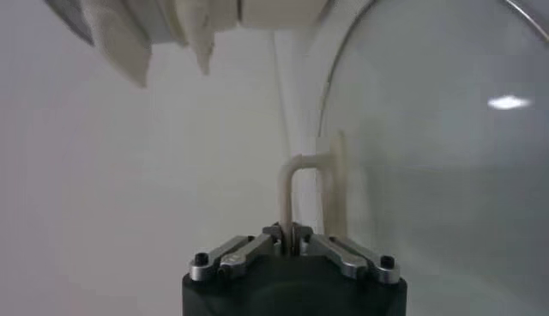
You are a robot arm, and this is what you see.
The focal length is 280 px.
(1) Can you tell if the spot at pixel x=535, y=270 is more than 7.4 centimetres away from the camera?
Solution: Yes.
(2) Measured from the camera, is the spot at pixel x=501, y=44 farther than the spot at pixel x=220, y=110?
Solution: No.
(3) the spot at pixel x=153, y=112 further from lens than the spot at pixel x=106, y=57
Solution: Yes.
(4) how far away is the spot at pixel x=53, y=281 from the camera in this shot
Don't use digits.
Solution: Fifty-one centimetres.
